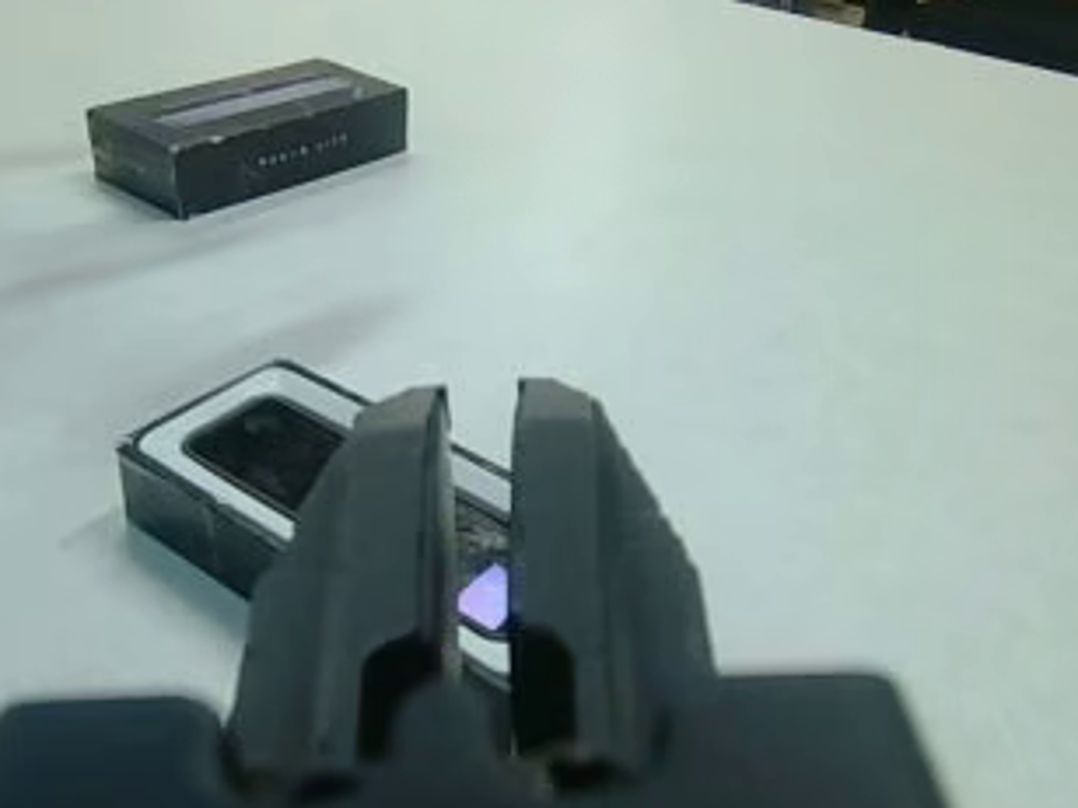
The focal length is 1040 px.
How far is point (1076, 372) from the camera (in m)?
0.323
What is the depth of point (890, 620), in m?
0.222
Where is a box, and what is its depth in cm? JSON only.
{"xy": [197, 148], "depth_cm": 36.7}
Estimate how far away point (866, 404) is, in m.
0.298
